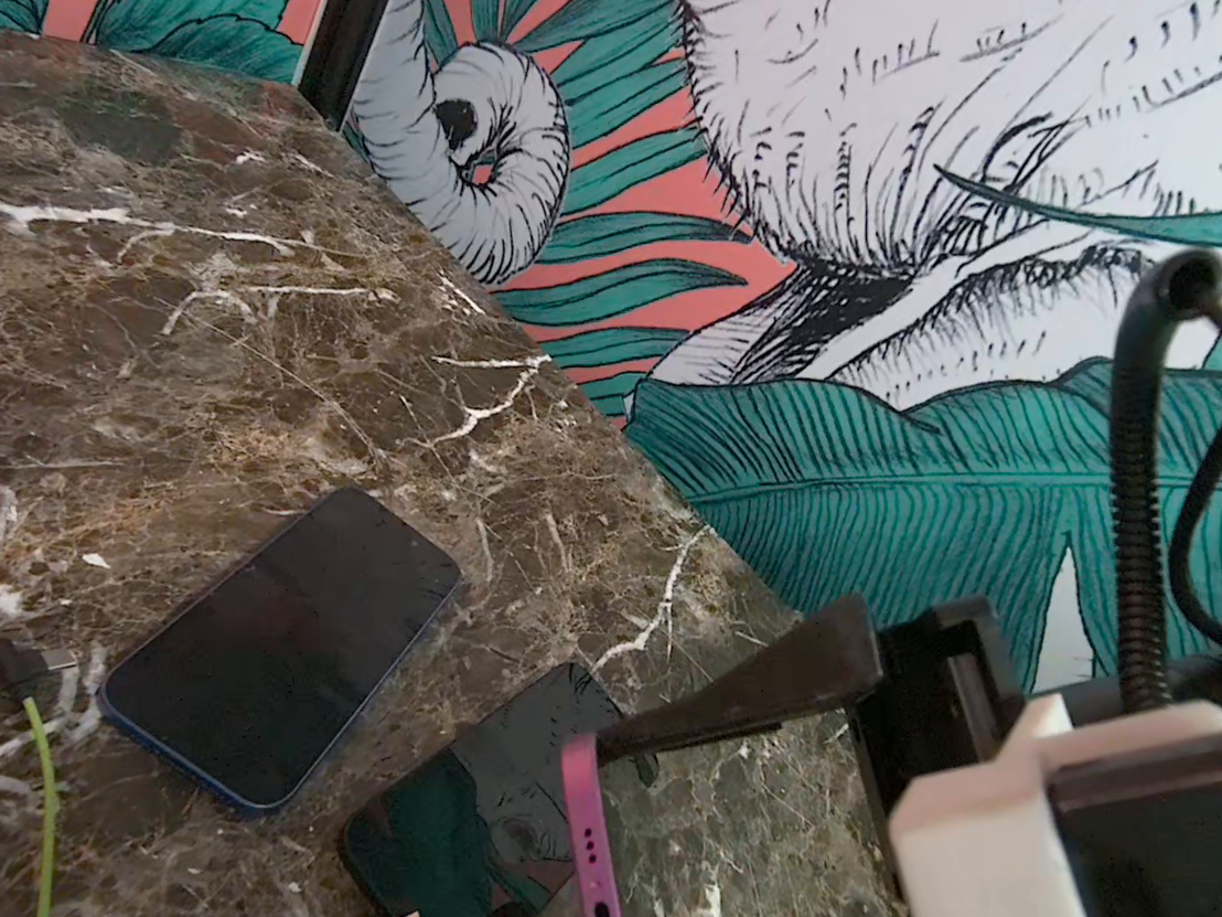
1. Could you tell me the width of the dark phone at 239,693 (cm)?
7.2 cm
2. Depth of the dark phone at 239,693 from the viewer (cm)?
27.0 cm
